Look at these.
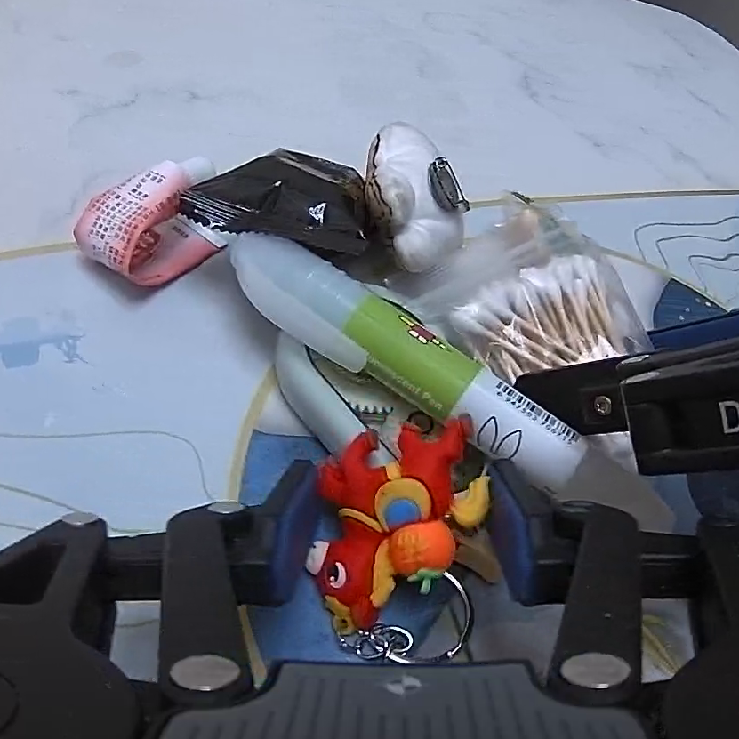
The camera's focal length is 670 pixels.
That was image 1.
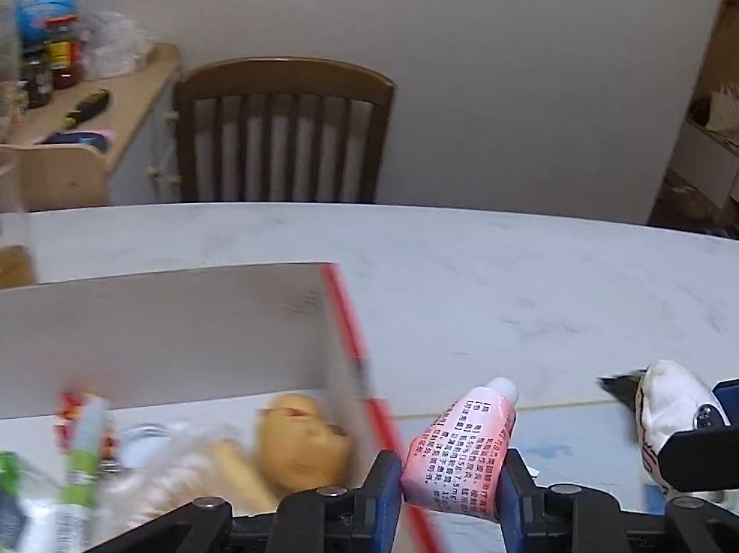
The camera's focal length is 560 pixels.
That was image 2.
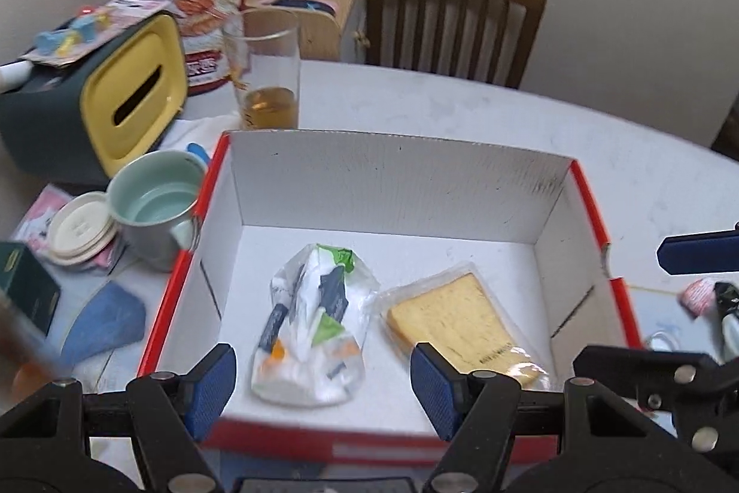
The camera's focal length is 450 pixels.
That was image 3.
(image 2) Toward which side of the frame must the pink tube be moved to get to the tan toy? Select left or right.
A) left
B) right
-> A
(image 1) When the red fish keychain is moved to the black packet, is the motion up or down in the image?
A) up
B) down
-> A
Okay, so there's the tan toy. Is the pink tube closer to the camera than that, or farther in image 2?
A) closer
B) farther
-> A
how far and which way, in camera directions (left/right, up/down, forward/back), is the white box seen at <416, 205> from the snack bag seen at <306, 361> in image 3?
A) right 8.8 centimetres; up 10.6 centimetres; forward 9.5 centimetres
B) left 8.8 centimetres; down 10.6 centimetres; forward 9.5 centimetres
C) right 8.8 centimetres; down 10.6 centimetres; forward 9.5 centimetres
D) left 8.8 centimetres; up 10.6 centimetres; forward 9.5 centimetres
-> A
